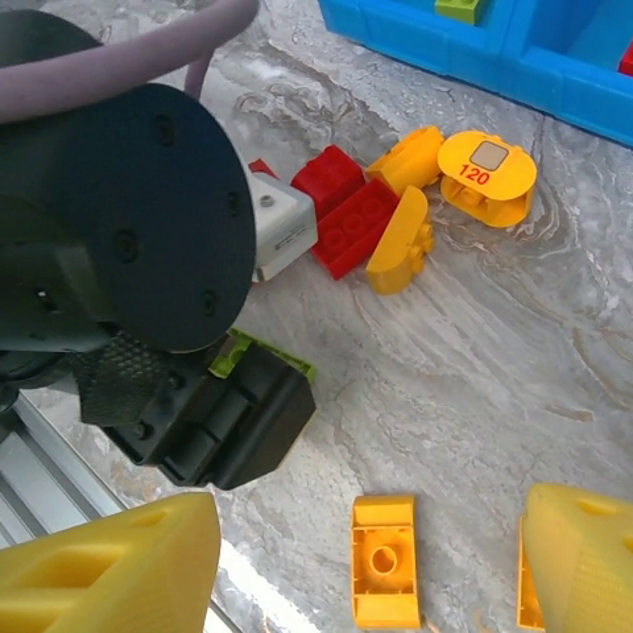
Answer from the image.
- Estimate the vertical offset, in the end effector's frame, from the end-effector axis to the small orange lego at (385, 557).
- Down 5.7 inches
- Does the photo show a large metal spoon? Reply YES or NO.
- NO
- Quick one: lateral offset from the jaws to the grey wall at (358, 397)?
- The camera can't see the grey wall from here.
